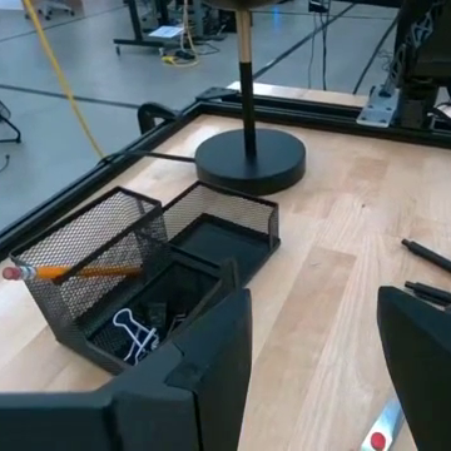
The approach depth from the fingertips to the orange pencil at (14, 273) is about 10.6 cm.
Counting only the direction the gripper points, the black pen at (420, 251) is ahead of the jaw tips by 28.7 cm.
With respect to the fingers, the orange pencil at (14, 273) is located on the left.
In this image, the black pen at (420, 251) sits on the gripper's right.
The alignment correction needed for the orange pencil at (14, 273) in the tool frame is 15.7 cm to the left and 4.5 cm down.
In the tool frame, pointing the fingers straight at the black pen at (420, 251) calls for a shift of 13.8 cm to the right and 10.7 cm down.
